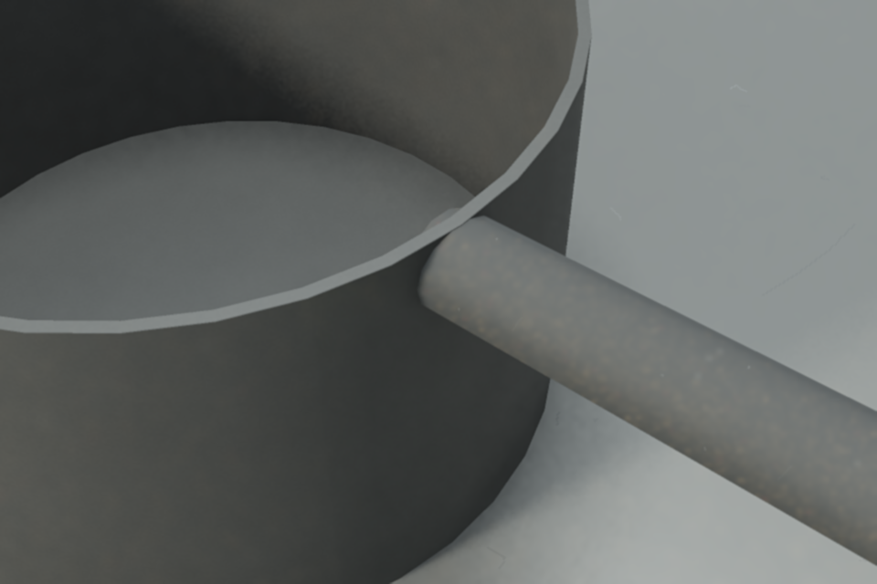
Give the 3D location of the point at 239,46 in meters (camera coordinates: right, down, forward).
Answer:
(-0.063, -0.079, 0.446)

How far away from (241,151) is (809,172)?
0.185 m

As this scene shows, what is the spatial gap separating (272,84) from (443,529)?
0.574 ft

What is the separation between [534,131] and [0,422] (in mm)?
171

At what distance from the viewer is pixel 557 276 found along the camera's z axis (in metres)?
0.257

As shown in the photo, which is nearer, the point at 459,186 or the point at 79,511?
the point at 79,511

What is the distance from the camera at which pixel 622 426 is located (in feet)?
1.258

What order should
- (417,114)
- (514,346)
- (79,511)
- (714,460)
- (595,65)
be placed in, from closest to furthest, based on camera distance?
(714,460)
(514,346)
(79,511)
(417,114)
(595,65)

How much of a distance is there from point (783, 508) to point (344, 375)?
0.312 feet

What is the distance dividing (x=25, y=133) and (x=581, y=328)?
0.826 ft

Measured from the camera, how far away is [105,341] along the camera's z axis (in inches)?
10.10

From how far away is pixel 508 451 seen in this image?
35.9 centimetres

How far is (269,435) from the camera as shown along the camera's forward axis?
28.6cm

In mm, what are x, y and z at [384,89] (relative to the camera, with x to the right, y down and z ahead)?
(-17, -64, 443)

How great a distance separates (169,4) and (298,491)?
0.632 feet

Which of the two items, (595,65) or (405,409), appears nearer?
(405,409)

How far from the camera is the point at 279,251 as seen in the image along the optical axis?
42.6cm

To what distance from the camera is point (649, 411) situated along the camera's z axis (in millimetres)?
239

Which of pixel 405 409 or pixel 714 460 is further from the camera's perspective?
pixel 405 409

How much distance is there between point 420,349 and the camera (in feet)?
0.956

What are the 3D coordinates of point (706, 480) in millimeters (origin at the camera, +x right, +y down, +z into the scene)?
(71, 50, 371)

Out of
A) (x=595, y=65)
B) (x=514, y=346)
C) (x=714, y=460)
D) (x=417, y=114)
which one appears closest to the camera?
(x=714, y=460)

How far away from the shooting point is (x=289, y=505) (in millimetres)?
306
